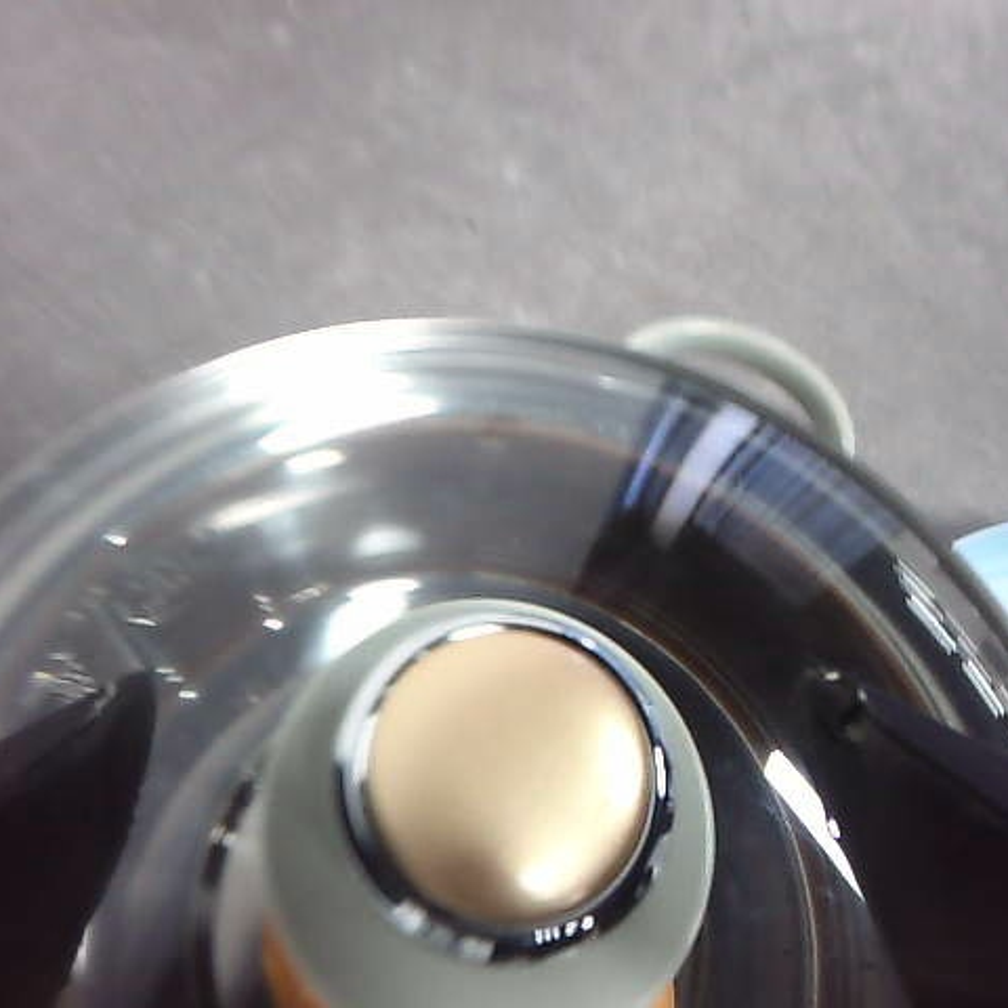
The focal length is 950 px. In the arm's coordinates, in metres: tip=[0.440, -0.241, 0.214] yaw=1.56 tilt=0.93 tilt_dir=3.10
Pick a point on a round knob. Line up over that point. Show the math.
Round knob: pixel (509, 771)
Going straight down, the gripper lands at: (478, 704)
Error right in the image ≈ 0.004 m
Error up in the image ≈ -0.009 m
Image right, in the arm's axes = (cos(yaw), sin(yaw)) = (cos(1.56), sin(1.56)) = (0.011, 1.000)
Image up, in the arm's axes = (-sin(yaw), cos(yaw)) = (-1.000, 0.011)
Move = error right × image right + error up × image up = 0.004 × (0.011, 1.000) + (-0.009) × (-1.000, 0.011) = (0.009, 0.004) m
Target = tip + move = (0.440, -0.241) + (0.009, 0.004) = (0.449, -0.237) m
Distance to move = √(0.009² + 0.004²) = 0.010 m
Lined up before the move (within 0.02 m)? 0.010 < 0.02, so yes
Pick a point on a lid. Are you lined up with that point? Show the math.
Lid: pixel (326, 484)
Going straight down, the gripper lands at: (478, 704)
Error right in the image ≈ -0.035 m
Error up in the image ≈ 0.083 m
Image right, in the arm's axes = (cos(yaw), sin(yaw)) = (cos(1.56), sin(1.56)) = (0.011, 1.000)
Image up, in the arm's axes = (-sin(yaw), cos(yaw)) = (-1.000, 0.011)
Move = error right × image right + error up × image up = -0.035 × (0.011, 1.000) + 0.083 × (-1.000, 0.011) = (-0.083, -0.034) m
Target = tip + move = (0.440, -0.241) + (-0.083, -0.034) = (0.357, -0.275) m
Distance to move = √((-0.083)² + (-0.034)²) = 0.090 m
Lined up (within 0.02 m)? 0.090 ≥ 0.02, so no
